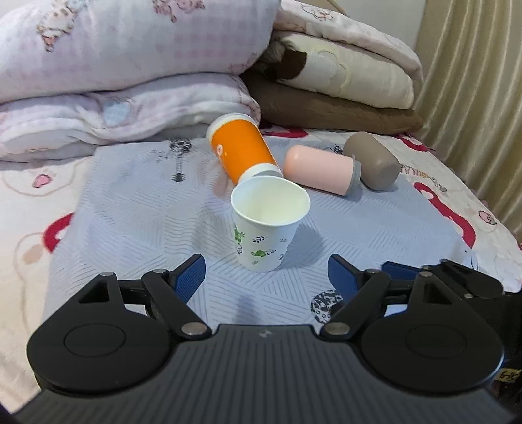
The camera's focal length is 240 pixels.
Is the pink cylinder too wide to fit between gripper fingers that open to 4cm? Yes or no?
Yes
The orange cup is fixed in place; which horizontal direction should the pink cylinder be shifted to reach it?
Left
